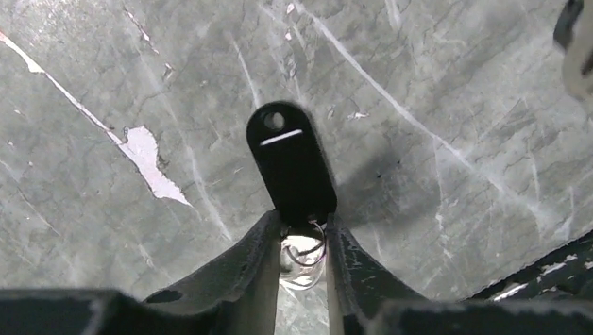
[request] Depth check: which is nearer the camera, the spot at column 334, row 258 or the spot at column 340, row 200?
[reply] spot at column 334, row 258
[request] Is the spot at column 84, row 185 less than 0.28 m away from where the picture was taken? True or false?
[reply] true
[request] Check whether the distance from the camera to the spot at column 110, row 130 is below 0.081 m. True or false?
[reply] false
